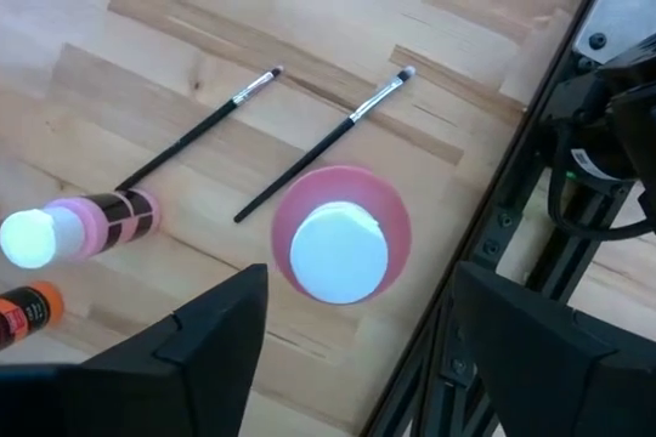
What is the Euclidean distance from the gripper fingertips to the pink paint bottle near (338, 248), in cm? 1.3 cm.
